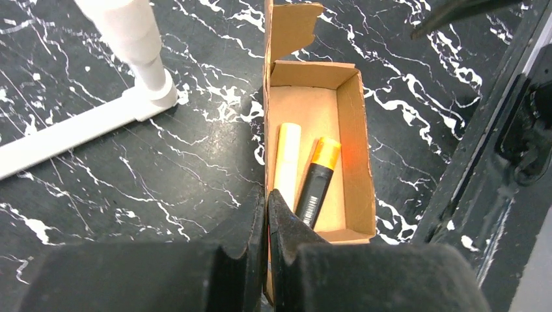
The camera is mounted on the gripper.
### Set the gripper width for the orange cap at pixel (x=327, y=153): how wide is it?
Approx. 2.7 centimeters

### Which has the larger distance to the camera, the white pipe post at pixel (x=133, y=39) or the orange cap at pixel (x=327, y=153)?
The orange cap

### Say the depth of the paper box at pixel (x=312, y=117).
Approx. 33.3 centimeters

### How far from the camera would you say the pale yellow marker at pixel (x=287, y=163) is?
Approx. 30.1 centimeters

